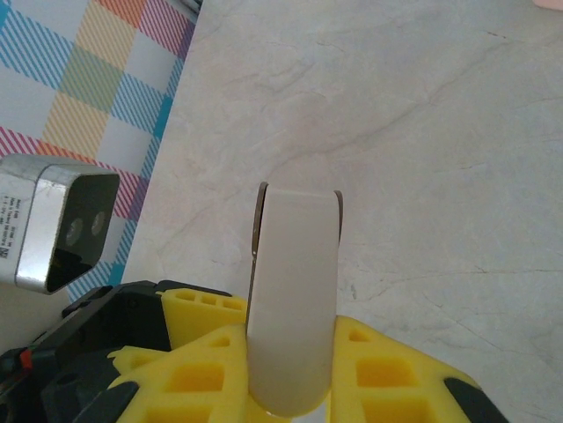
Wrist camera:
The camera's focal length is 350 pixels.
How far is point [515, 149] from where the picture was taken? (in cm) Return JSON.
=> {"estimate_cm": 24.7}
Verify: point [415, 229] has smaller depth from the camera than point [75, 294]. Return JSON.
=> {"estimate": true}
From the camera's point of view, is point [479, 51] or point [121, 118] farther away? Return JSON.
=> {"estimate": "point [121, 118]"}
In this picture, how far from the camera is point [122, 311]? (in cm) Return JSON.
=> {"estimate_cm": 16.3}
How far is point [75, 294] to point [121, 118]? (in cm) Return JSON.
=> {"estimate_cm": 33.0}
How far into the scene is point [142, 83], counting from the camera? (in cm) Return JSON.
=> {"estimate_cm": 66.5}
Q: distance between point [122, 311] and point [142, 83]? (in cm) Return JSON.
=> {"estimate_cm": 61.3}
Determine the distance from point [515, 149] to point [479, 51]. (in cm) Return JSON.
=> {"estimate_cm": 9.4}
